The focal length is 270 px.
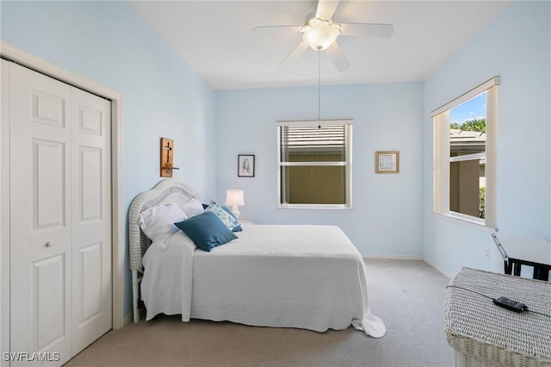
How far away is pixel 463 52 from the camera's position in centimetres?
307

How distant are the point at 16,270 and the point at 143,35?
84.2 inches

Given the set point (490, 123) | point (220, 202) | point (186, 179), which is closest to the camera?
point (490, 123)

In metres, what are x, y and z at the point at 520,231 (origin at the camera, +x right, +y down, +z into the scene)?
(2.05, 0.40, 2.28)

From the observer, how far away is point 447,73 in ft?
11.3

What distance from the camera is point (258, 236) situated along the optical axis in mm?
2857

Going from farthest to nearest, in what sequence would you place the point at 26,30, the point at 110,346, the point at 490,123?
the point at 490,123 → the point at 110,346 → the point at 26,30

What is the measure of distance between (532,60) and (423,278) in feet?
8.23

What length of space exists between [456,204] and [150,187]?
12.0 feet

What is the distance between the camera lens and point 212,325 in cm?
231

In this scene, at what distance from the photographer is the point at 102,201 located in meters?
2.12

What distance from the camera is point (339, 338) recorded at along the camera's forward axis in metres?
2.12

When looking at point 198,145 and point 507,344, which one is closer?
point 507,344

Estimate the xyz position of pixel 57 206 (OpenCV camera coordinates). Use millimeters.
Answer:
(-1395, 146, 1744)

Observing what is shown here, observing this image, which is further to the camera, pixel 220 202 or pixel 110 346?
pixel 220 202

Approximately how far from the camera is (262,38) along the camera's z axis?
2830mm

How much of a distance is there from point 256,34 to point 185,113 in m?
1.36

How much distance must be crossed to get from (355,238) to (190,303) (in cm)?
287

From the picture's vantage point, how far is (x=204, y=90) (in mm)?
4145

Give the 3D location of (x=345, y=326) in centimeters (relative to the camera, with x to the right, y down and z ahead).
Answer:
(57, 116, 221)

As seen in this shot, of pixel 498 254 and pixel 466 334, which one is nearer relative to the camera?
pixel 466 334

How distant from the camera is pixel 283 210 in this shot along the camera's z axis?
4.54 metres

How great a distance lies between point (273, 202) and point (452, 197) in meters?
2.56
